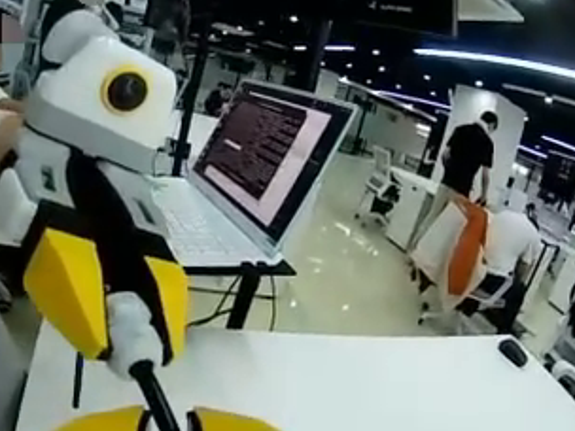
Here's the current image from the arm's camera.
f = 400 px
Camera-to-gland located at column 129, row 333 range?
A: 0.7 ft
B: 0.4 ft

B: 0.4 ft

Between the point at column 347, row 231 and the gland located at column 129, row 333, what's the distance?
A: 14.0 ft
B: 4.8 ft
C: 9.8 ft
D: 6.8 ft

A: 14.0 ft

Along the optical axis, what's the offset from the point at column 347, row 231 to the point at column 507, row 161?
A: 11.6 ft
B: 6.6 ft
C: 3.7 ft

C: 3.7 ft

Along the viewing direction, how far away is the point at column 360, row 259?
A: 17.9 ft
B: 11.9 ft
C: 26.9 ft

B: 11.9 ft

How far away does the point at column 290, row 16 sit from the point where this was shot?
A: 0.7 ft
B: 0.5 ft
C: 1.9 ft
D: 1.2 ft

C: 1.9 ft

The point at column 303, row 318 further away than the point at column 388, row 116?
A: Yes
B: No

B: No

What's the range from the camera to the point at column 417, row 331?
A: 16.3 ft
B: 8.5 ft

B: 8.5 ft

